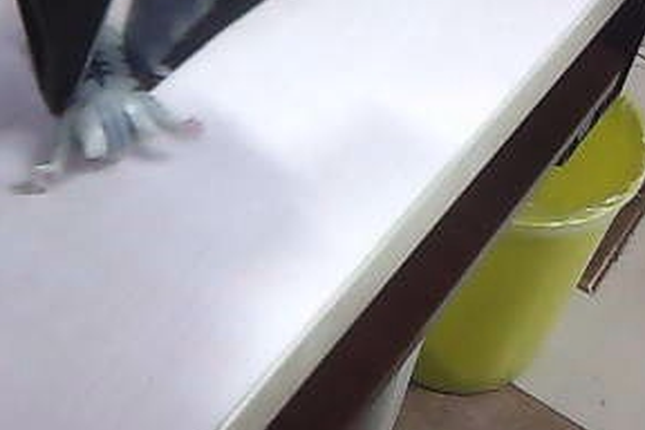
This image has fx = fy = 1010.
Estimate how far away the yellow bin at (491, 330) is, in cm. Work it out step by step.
Real size ≈ 33.6 cm
Edges: (445, 391), (644, 121)
Apparent size = sqrt((644 - 445)^2 + (391 - 121)^2) = 335 px
Distance = focal length * real size / apparent size = 1010 * 33.6 / 335 = 101.3 cm
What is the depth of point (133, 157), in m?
0.260
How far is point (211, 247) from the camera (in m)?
0.240
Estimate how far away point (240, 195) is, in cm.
25.2
